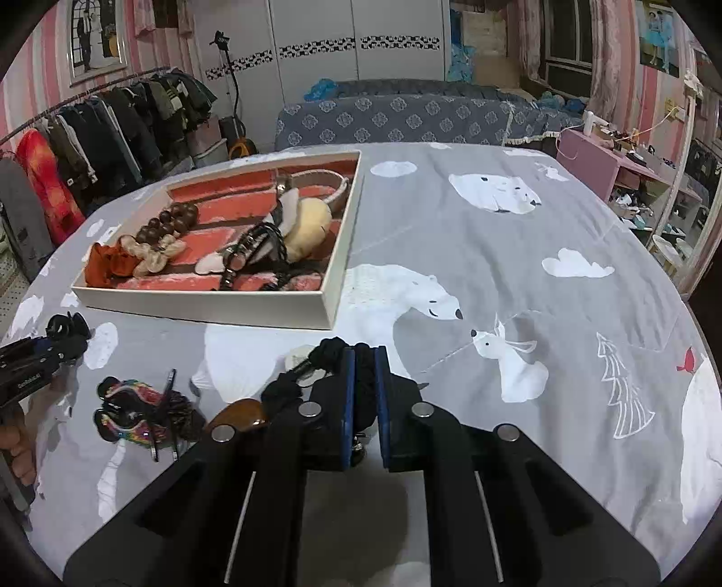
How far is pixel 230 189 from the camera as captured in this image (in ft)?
1.159

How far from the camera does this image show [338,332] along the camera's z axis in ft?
0.558

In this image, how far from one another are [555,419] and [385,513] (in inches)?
3.89

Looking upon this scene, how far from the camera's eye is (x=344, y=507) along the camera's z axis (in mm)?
97

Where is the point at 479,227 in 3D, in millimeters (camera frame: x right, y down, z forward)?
(107, -54, 231)

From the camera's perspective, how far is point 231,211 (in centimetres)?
30.5

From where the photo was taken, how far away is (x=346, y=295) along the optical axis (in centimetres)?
18.9

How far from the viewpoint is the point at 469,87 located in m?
2.286

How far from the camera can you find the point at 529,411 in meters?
0.117

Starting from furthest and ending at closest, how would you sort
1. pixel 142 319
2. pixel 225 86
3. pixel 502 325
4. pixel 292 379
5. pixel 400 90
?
pixel 225 86
pixel 400 90
pixel 142 319
pixel 502 325
pixel 292 379

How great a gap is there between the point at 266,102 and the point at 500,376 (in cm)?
362.4

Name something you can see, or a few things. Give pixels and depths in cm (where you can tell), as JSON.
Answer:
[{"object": "black braided cord", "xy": [334, 352]}, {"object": "tray", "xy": [334, 289], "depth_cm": 17.4}]

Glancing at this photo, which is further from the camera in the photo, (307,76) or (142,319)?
(307,76)

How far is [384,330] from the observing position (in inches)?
6.53

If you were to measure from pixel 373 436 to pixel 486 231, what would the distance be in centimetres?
19.1

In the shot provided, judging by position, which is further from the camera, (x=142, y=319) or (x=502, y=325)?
(x=142, y=319)

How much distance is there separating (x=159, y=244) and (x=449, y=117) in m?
1.449

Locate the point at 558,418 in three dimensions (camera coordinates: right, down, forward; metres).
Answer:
(0.106, 0.070, 0.108)
